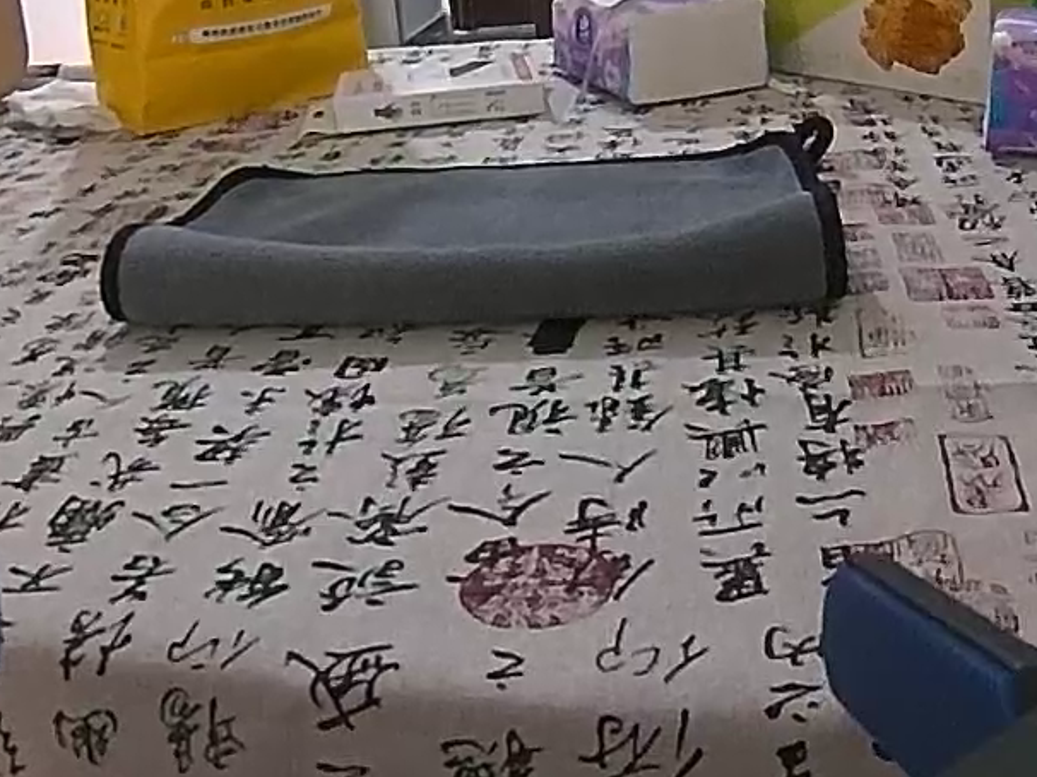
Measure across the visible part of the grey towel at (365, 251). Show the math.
Actual size ≈ 29.0 cm
Opposite edges: (102, 275), (835, 209)
Size in pixels = √((835 − 102)² + (275 − 209)²) = 736 px
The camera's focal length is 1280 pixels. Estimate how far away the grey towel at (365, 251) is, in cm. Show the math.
Depth = focal length × actual size ÷ size in pixels = 1280 × 29.0 ÷ 736 = 50.4 cm
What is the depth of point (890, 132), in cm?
66.9
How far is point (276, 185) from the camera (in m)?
0.651
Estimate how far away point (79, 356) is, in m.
0.499
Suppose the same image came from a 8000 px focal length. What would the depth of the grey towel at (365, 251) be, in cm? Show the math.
Depth = focal length × actual size ÷ size in pixels = 8000 × 29.0 ÷ 736 = 315.2 cm
